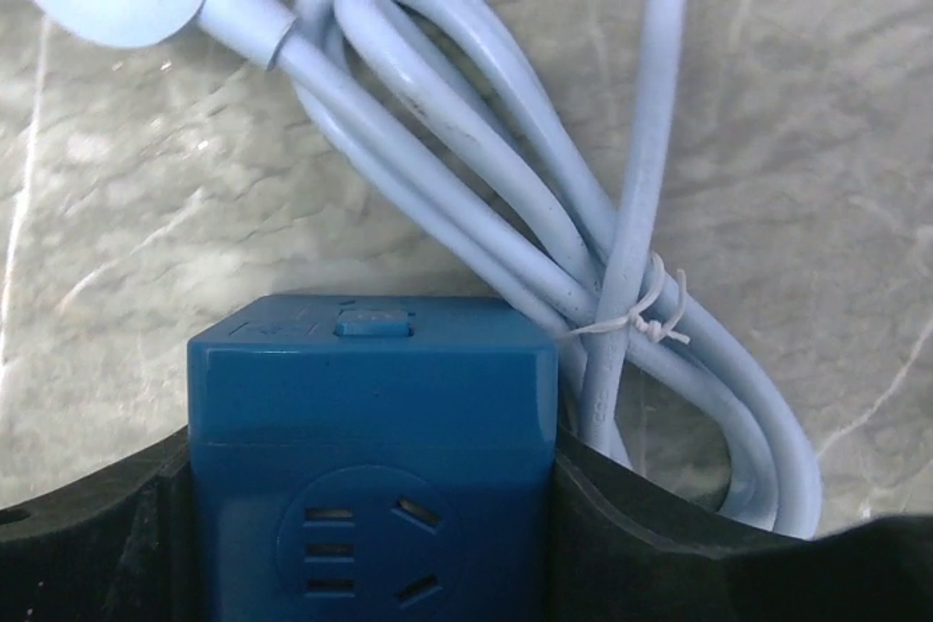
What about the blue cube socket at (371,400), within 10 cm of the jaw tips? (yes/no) yes
